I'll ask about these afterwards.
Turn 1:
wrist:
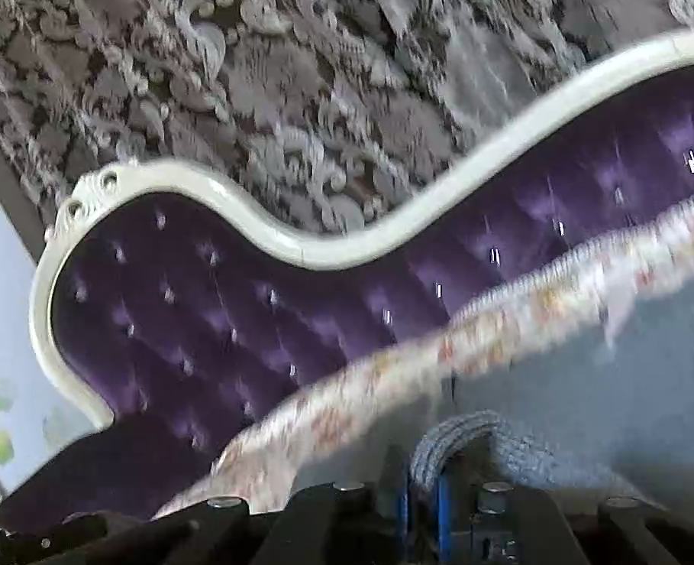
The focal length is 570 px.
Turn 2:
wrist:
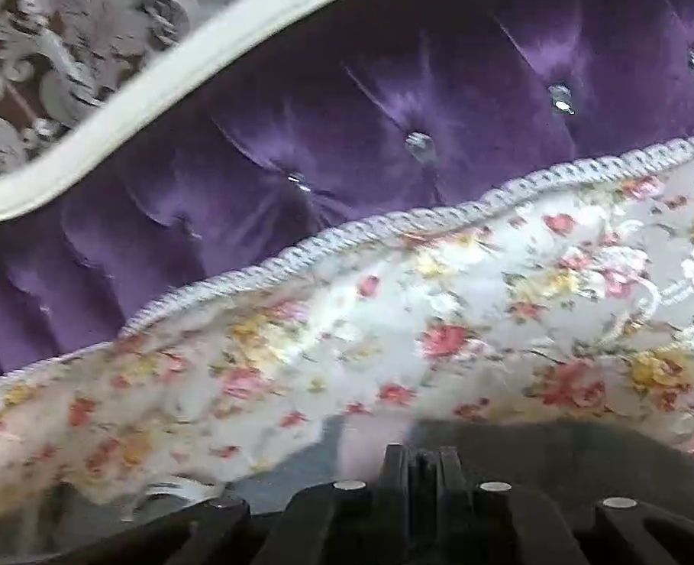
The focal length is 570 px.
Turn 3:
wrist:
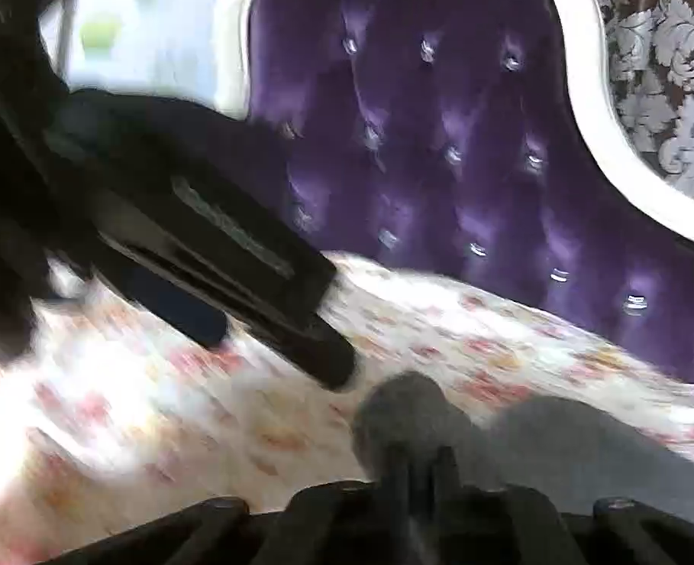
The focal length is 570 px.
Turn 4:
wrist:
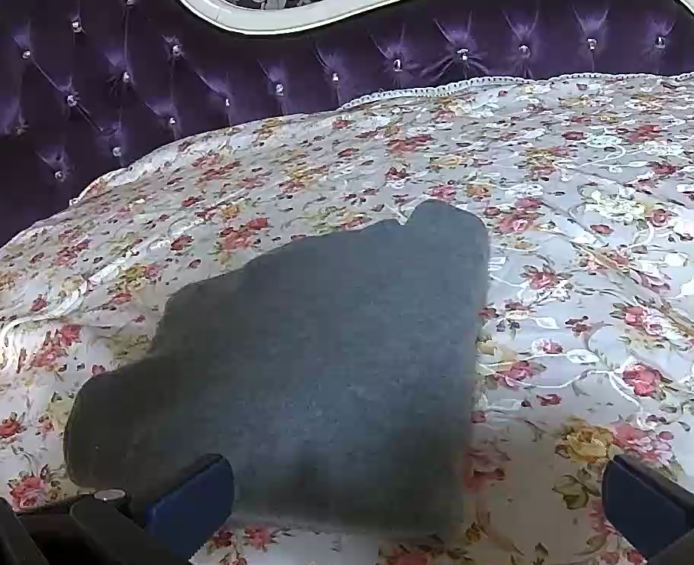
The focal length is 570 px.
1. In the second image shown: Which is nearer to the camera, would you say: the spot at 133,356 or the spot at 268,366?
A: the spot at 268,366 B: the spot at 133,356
A
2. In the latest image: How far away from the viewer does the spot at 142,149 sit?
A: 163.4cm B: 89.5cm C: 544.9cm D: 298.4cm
B
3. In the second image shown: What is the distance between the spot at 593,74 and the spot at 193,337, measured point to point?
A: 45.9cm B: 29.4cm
B
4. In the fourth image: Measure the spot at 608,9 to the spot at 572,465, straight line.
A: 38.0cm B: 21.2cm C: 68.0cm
C
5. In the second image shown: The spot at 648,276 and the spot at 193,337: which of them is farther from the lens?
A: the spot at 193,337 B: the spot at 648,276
A
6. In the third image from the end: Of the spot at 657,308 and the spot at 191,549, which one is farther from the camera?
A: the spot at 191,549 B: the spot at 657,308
B
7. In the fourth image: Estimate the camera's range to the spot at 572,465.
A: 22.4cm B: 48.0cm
A
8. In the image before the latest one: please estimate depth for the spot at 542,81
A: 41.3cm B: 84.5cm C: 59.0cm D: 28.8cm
C
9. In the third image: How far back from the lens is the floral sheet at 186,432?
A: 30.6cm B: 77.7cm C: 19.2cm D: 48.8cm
A
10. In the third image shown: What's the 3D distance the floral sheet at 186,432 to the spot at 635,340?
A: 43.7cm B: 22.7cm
A
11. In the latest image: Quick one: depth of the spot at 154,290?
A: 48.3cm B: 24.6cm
A
